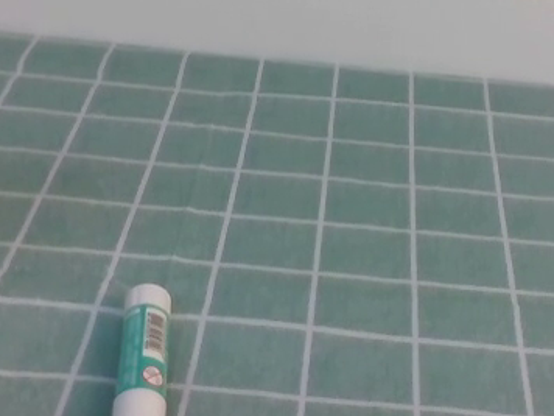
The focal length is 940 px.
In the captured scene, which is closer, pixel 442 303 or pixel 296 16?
pixel 442 303

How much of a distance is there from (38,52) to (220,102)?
0.397ft

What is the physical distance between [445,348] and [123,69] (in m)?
0.285

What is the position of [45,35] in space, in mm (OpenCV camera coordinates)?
(-146, -109, 615)

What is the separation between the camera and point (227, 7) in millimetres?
597

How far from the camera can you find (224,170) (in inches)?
20.52

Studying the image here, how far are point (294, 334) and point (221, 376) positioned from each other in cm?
4.2

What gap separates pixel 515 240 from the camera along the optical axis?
0.489m

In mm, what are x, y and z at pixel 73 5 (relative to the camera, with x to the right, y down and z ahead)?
(-125, -125, 600)

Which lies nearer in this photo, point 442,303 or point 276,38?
point 442,303

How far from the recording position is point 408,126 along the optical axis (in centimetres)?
56.7

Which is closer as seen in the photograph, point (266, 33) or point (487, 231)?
point (487, 231)

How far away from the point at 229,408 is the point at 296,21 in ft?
0.962

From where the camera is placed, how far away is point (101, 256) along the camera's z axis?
0.460 metres

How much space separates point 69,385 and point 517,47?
365 mm

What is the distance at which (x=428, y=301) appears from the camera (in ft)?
1.472

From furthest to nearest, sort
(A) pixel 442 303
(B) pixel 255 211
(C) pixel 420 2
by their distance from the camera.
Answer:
(C) pixel 420 2
(B) pixel 255 211
(A) pixel 442 303

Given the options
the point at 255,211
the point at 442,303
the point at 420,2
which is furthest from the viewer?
the point at 420,2

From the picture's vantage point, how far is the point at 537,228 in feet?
1.634

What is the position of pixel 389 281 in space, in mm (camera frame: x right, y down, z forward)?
(55, 36, 458)

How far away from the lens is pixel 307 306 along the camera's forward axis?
0.441 m

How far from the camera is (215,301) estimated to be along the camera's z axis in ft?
1.444

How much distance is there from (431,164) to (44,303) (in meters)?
0.231
